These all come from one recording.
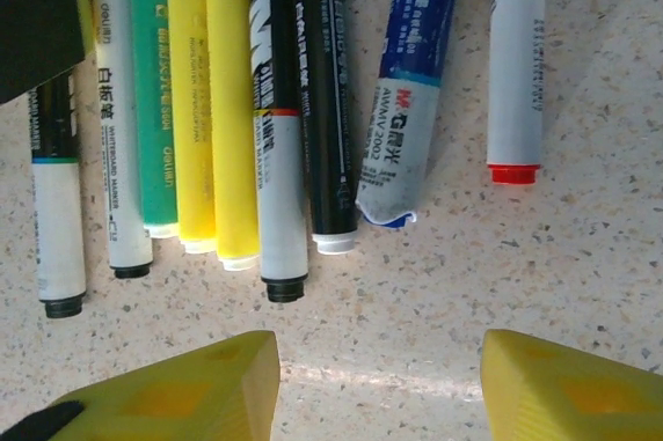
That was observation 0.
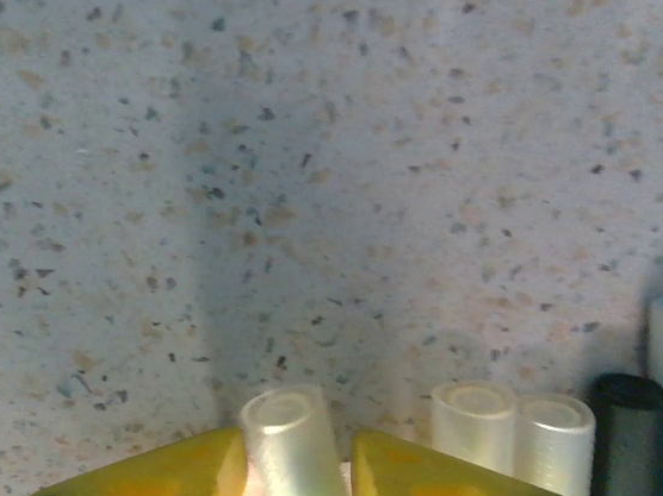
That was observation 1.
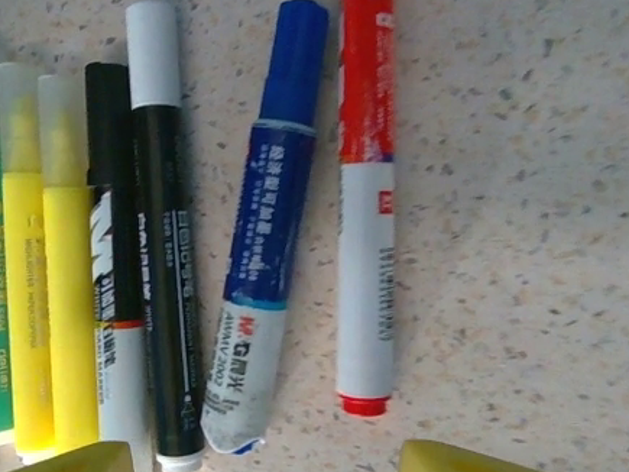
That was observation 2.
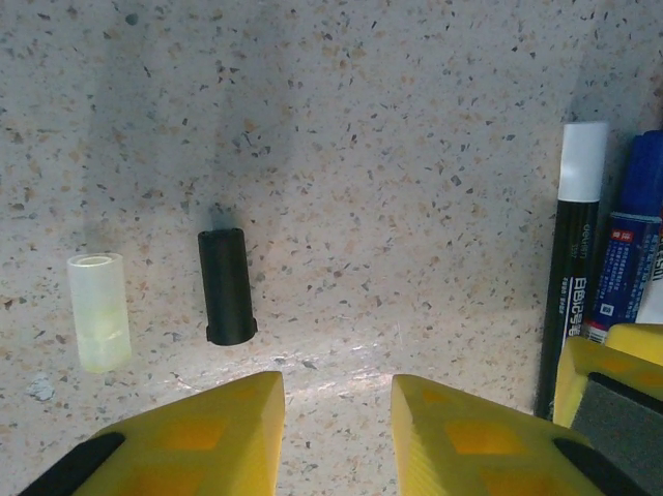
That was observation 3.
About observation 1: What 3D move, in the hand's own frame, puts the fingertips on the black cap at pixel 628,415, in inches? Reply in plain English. In the tool frame, the black cap at pixel 628,415 is offset from the fingertips by 2.5 inches to the right, 0.4 inches up and 0.0 inches forward.
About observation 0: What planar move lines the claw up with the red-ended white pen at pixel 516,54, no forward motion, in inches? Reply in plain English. Depth aside, aligning with the red-ended white pen at pixel 516,54 needs a move of 1.5 inches to the right and 1.9 inches up.
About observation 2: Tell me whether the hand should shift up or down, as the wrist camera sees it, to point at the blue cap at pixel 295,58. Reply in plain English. In the wrist camera frame, the gripper points at the blue cap at pixel 295,58 by going up.
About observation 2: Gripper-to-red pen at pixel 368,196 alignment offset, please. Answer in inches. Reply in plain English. The end effector points straight at the red pen at pixel 368,196 after shifting 1.1 inches to the right and 0.8 inches up.
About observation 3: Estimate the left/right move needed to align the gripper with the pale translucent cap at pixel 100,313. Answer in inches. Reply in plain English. The lateral offset of the pale translucent cap at pixel 100,313 from the gripper fingertips is 2.8 inches to the left.
